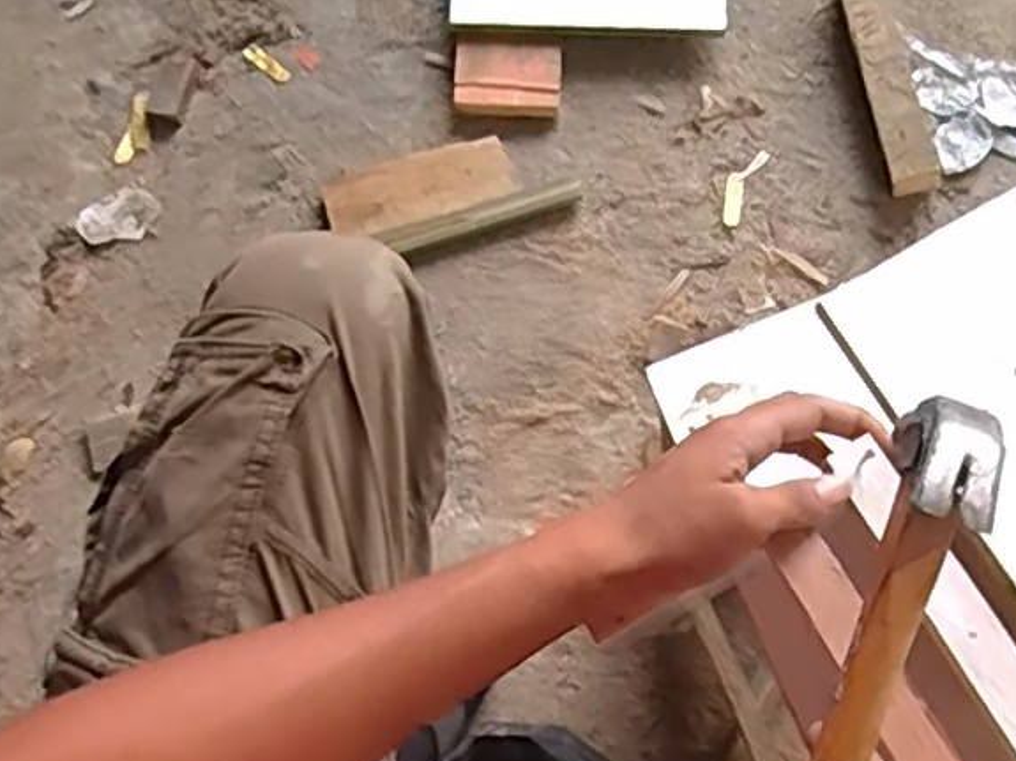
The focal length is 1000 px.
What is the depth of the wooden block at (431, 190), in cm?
92.7
